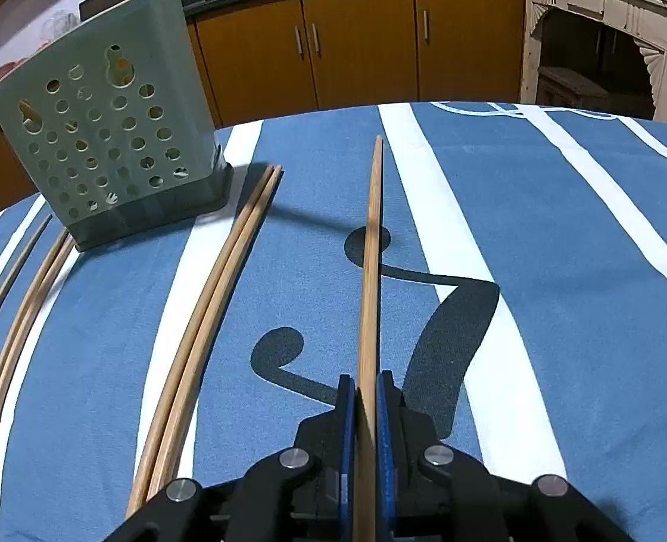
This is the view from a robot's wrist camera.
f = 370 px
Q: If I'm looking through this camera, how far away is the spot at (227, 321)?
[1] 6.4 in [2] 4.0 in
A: 1
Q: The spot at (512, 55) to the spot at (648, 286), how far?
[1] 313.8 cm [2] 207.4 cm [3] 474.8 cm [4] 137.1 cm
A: 4
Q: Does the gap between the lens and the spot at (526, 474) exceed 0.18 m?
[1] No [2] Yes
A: 1
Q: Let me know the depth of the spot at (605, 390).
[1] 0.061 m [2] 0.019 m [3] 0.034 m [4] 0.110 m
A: 4
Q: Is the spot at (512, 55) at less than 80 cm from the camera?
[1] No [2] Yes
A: 1
